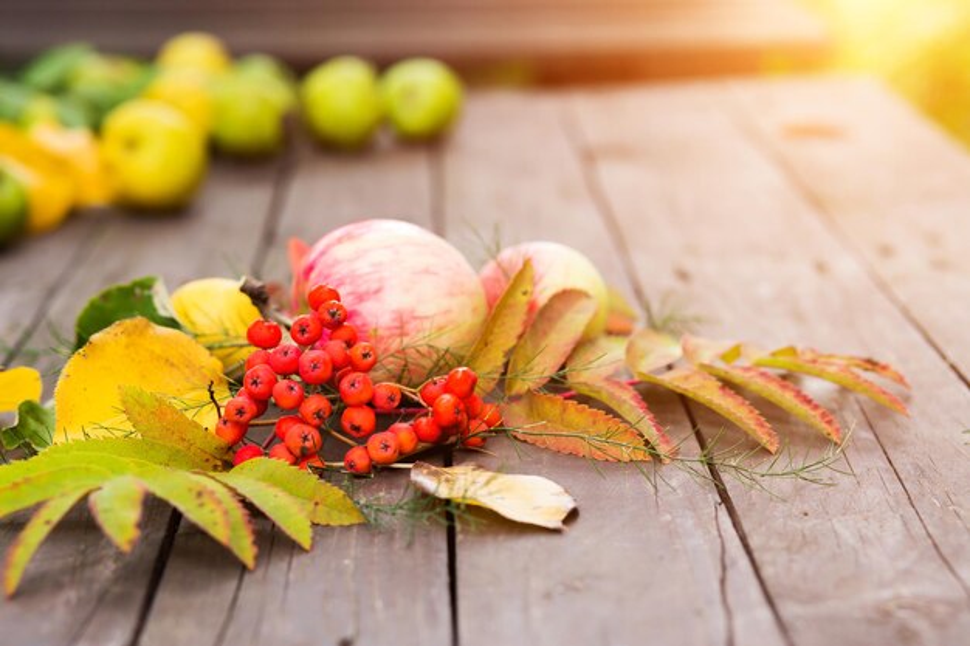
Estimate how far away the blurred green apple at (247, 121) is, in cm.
103.8
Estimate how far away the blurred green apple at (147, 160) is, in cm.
94.9
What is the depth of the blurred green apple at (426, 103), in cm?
107.5
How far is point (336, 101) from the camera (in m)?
1.059
